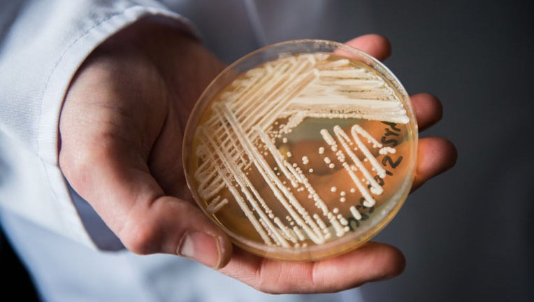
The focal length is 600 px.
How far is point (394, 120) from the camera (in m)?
0.23
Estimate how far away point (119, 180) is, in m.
0.19
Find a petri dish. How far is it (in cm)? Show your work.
Location: (302, 149)
Edges: (187, 182), (414, 117)
Size in pixels = √((414 - 187)² + (182 - 117)²) = 236 px
Physical size ≈ 9.1 cm
Distance from the camera = focal length · physical size / size in pixels = 600 · 9.1 / 236 = 23.1 cm
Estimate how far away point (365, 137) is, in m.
0.23
